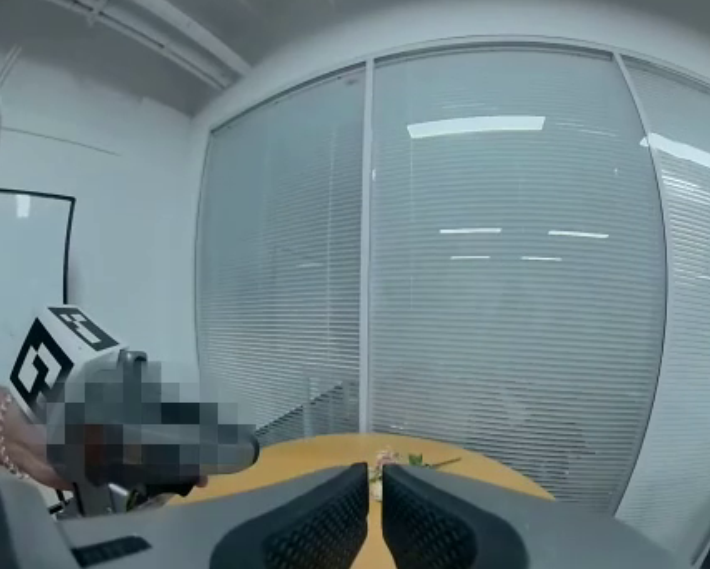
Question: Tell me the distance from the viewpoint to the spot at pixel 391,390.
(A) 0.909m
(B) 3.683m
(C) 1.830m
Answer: A

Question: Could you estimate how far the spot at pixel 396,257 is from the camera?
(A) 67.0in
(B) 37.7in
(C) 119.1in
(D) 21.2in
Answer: B

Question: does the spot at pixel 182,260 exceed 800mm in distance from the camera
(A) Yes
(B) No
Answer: A

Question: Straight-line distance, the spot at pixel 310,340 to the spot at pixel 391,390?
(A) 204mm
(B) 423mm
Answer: B

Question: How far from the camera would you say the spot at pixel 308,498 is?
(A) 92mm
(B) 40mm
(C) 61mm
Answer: C

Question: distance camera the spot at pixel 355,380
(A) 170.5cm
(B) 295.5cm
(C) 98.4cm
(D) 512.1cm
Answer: C

